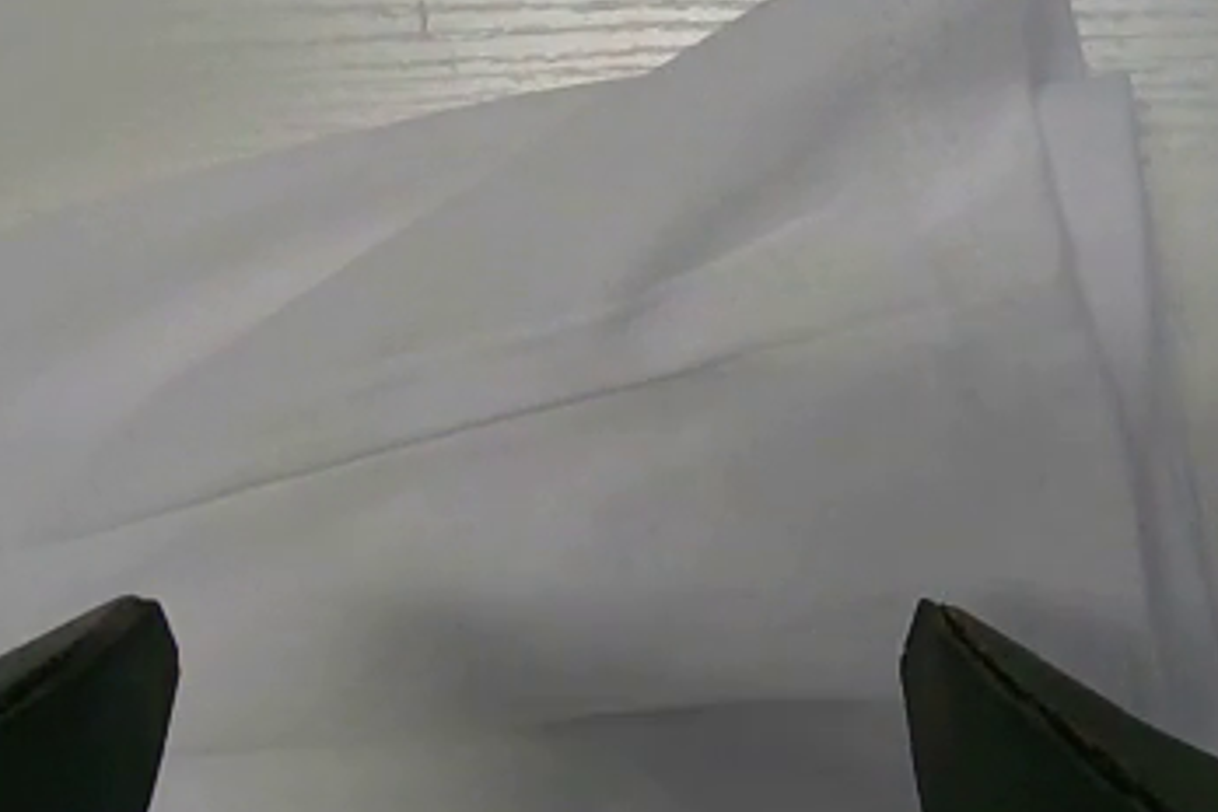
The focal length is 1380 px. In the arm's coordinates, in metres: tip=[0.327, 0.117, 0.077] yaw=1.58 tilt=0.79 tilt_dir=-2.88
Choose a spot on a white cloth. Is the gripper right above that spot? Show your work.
White cloth: pixel (540, 446)
Spot straight below the gripper: (648, 547)
Gap right in the image ≈ -0.017 m
Gap up in the image ≈ 0.014 m
Image right, in the arm's axes = (cos(yaw), sin(yaw)) = (cos(1.58), sin(1.58)) = (-0.009, 1.000)
Image up, in the arm's axes = (-sin(yaw), cos(yaw)) = (-1.000, -0.009)
Move = gap right × image right + gap up × image up = -0.017 × (-0.009, 1.000) + 0.014 × (-1.000, -0.009) = (-0.014, -0.017) m
New position = tip + move = (0.327, 0.117) + (-0.014, -0.017) = (0.313, 0.100) m
Length of the move = √((-0.014)² + (-0.017)²) = 0.022 m
Lined up (within 0.02 m)? 0.022 ≥ 0.02, so no
